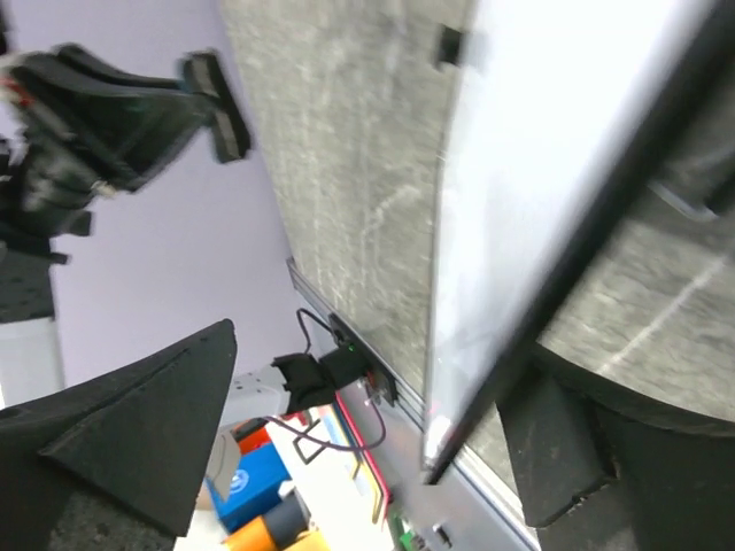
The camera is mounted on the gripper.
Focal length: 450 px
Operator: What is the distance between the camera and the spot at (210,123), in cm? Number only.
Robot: 29.9
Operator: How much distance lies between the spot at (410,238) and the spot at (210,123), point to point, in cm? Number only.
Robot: 21.3
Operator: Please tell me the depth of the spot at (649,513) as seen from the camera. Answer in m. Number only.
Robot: 0.062
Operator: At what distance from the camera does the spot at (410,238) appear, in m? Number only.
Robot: 0.442
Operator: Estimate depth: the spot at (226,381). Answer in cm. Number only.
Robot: 13.8
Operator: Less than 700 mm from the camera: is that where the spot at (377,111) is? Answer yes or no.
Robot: Yes
